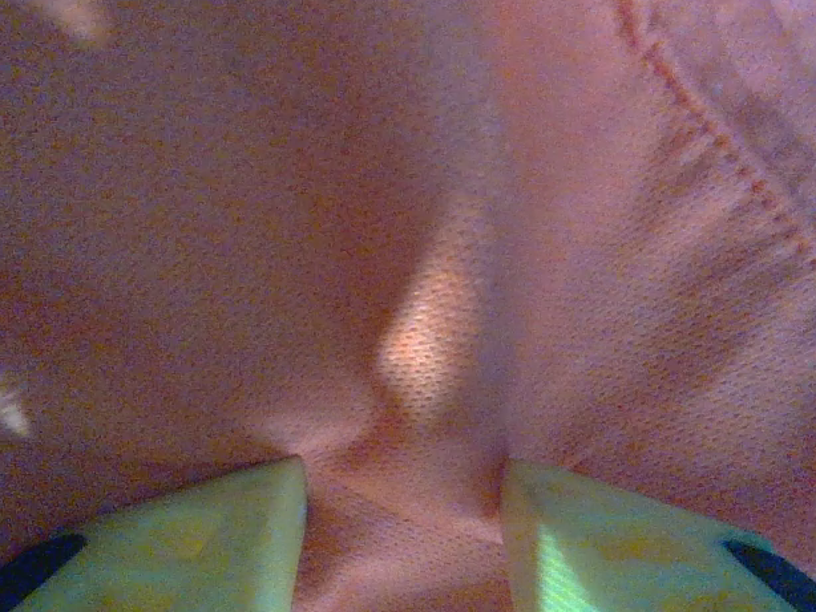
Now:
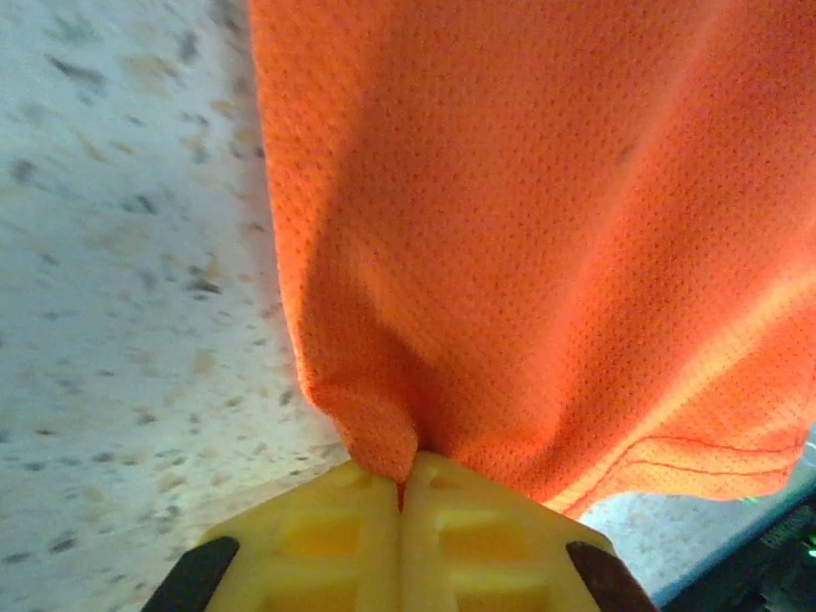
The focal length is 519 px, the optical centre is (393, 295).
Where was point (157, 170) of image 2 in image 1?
out of view
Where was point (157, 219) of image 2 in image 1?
out of view
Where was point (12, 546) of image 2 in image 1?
out of view
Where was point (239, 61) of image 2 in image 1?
out of view
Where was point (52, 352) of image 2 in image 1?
out of view
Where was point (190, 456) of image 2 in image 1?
out of view
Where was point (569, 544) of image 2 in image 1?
on the gripper
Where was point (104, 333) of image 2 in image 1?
out of view
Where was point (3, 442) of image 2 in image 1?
out of view
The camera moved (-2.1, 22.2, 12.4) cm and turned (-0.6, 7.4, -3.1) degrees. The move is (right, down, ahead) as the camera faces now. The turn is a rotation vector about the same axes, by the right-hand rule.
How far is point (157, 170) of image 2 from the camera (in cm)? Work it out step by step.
Same point in image 1: out of view, so can't triangulate
Estimated depth ≈ 5.5 cm
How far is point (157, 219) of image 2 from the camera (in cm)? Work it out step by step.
Same point in image 1: out of view, so can't triangulate
Estimated depth ≈ 5.7 cm
